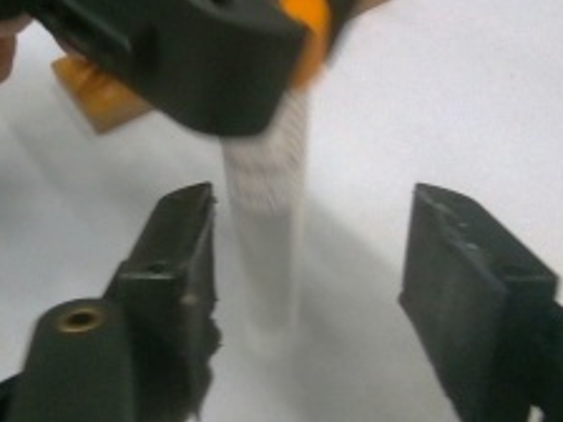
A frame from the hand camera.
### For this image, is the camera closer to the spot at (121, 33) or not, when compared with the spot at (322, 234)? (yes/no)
yes

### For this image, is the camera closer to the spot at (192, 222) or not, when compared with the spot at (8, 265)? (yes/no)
yes

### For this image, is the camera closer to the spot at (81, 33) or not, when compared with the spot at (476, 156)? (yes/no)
yes

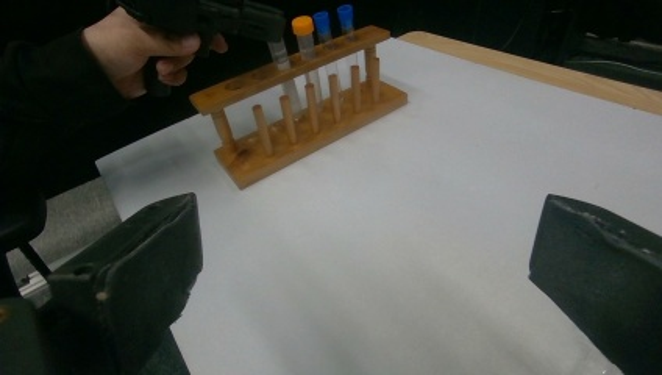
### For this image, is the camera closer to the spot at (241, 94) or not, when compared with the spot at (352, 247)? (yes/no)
no

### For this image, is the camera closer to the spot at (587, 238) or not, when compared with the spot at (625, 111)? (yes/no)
yes

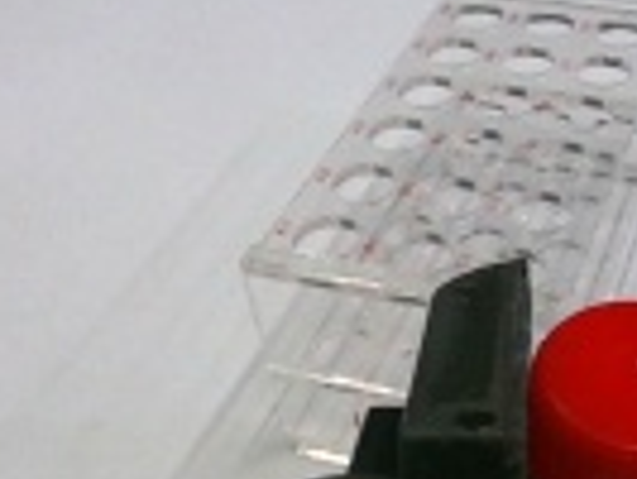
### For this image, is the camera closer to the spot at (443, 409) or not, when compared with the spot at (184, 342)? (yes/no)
yes

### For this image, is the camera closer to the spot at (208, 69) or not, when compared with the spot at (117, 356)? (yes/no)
no

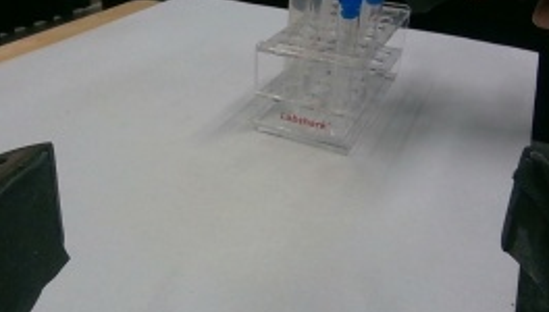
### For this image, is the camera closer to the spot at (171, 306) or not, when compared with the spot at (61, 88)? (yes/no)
yes

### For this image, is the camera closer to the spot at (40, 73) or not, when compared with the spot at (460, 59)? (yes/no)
yes

